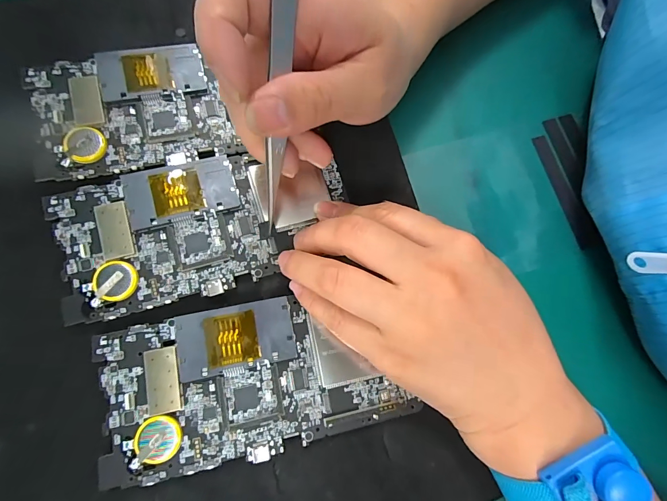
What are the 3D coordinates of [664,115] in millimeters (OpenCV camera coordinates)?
(163, -66, 170)

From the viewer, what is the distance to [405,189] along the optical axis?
0.220m

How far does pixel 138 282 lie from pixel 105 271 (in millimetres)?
16

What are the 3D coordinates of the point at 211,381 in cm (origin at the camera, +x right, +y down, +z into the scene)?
(-6.1, 6.5, 17.2)

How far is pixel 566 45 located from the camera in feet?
0.832

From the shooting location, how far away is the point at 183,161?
19.7 cm

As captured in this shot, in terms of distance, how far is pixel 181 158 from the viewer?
197mm

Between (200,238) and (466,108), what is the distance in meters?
0.193

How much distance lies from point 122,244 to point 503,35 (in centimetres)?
28.0

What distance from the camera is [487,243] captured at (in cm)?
22.3

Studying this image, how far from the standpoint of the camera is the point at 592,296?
0.216m

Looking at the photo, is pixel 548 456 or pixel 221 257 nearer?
pixel 548 456

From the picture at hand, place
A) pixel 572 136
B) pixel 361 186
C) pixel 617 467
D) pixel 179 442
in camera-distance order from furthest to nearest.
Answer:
pixel 572 136, pixel 361 186, pixel 179 442, pixel 617 467

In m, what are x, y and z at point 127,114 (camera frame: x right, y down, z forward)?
(-0.117, -0.077, 0.196)

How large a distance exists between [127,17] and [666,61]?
0.982 ft

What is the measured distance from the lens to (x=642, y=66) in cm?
17.4

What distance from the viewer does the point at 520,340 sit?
0.492 feet

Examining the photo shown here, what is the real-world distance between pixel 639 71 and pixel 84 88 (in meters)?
0.293

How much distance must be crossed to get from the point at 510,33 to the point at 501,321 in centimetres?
21.5

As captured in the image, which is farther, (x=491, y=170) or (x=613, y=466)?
(x=491, y=170)

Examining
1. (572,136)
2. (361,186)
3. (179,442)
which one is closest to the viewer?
(179,442)

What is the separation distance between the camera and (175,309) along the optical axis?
0.179 meters

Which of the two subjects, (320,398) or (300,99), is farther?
(320,398)
